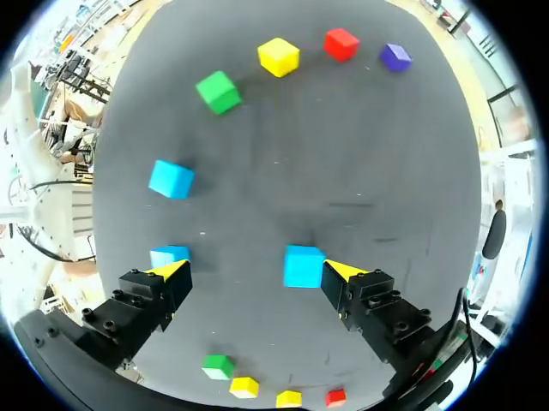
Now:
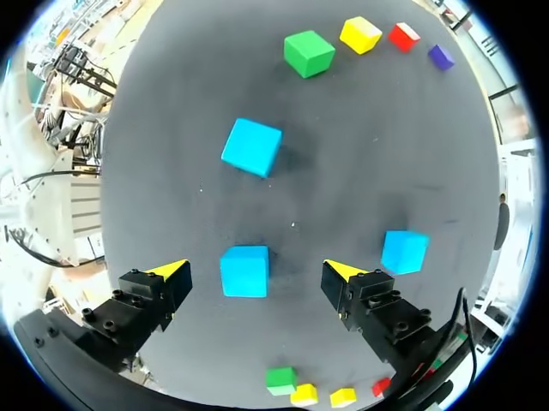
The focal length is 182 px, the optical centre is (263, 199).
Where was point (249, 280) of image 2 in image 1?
hidden
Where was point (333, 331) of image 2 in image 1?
[248, 327]
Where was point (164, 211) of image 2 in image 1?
[130, 219]
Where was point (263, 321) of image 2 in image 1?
[192, 306]
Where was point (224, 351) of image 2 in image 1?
[172, 330]
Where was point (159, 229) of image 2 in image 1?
[128, 231]
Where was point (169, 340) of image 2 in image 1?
hidden
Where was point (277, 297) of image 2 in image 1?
[198, 287]
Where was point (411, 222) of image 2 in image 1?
[315, 239]
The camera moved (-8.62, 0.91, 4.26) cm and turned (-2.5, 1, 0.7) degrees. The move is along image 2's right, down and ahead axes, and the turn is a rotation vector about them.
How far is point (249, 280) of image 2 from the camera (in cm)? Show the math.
Match in image 1: hidden, so can't triangulate
Depth ~ 10.7 cm
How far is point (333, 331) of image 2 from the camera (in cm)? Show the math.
Match in image 1: (248, 327)
Lens distortion: too large to triangulate
Depth ~ 13.2 cm
